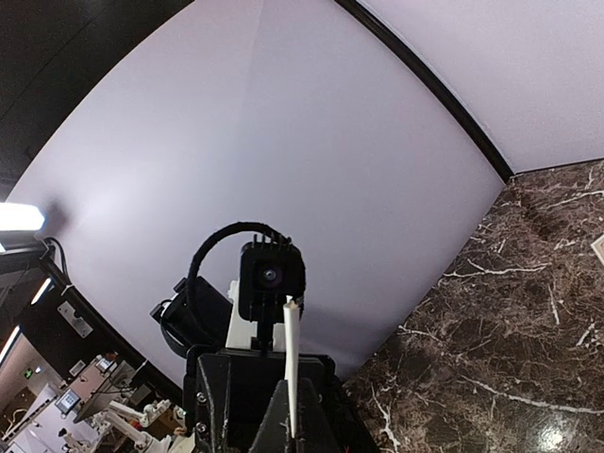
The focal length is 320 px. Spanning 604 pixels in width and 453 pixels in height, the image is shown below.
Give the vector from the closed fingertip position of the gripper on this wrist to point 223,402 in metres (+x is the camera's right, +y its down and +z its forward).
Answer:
(-0.042, 0.051, 0.075)

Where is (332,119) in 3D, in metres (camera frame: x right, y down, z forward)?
(0.092, -0.250, 0.723)

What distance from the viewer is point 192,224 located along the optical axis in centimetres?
67.8

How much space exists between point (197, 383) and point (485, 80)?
80.5cm

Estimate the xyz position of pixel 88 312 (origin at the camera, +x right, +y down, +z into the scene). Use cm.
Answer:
(-47.5, 19.9, 62.9)

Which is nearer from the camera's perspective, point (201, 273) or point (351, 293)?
point (201, 273)

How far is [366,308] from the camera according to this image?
2.373 feet

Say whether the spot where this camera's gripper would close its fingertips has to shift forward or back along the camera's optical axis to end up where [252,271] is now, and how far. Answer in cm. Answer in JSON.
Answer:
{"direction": "forward", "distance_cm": 9.7}

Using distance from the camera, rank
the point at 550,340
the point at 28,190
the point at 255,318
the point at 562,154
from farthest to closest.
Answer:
the point at 28,190 → the point at 562,154 → the point at 550,340 → the point at 255,318

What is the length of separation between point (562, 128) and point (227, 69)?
0.78m

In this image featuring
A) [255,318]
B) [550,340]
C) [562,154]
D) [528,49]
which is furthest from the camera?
[562,154]

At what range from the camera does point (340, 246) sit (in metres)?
0.72

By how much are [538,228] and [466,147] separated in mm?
342

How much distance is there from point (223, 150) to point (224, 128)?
51 mm

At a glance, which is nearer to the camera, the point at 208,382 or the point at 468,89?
the point at 208,382

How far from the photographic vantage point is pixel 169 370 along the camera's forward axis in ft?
2.18

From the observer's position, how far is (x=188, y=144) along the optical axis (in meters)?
0.68

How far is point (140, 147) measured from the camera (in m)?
0.66

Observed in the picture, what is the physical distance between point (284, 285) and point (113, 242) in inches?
23.93

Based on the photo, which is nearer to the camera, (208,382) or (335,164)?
(208,382)

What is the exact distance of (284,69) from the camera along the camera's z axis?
71.0 cm

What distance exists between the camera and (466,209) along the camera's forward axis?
77.0 cm

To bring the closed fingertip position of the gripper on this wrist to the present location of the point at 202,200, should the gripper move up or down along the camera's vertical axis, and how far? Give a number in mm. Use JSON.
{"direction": "up", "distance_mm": 109}

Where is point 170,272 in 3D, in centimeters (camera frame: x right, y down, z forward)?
(-26.9, 9.9, 67.0)

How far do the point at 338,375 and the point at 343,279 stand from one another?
237mm

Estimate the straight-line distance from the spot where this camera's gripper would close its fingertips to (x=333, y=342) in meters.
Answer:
0.66

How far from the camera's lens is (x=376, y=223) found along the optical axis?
732 mm
